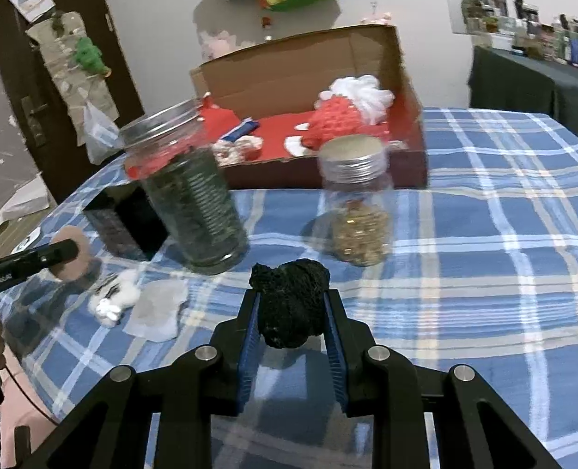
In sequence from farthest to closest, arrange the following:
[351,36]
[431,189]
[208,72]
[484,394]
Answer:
[208,72] > [351,36] > [431,189] > [484,394]

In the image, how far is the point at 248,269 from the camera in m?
0.21

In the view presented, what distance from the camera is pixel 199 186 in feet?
0.59

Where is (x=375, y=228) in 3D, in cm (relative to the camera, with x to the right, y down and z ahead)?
(5.5, -0.4, 17.4)

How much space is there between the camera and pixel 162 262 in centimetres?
24.6

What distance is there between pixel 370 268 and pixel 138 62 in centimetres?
182.9

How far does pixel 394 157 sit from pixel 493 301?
0.14 m

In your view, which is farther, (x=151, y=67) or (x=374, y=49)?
(x=151, y=67)

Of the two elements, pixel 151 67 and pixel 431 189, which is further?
pixel 151 67

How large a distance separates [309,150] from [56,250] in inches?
11.99

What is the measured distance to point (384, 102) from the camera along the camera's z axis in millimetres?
343

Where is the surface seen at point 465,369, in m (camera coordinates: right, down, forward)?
(0.052, 0.040, 0.065)

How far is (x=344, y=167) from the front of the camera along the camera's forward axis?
0.495 ft

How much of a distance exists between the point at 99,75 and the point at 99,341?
1606 mm

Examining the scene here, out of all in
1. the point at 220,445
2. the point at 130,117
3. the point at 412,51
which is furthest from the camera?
the point at 130,117

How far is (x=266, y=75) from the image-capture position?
44.7 centimetres

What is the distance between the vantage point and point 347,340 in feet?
0.28

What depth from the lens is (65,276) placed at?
21.1 centimetres

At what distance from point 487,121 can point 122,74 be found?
1834mm

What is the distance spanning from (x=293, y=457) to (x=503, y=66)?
1103mm

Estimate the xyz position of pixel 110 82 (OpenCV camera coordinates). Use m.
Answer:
(-1.043, -0.876, 1.244)

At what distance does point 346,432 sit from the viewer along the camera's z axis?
111 mm

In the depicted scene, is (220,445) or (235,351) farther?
(220,445)
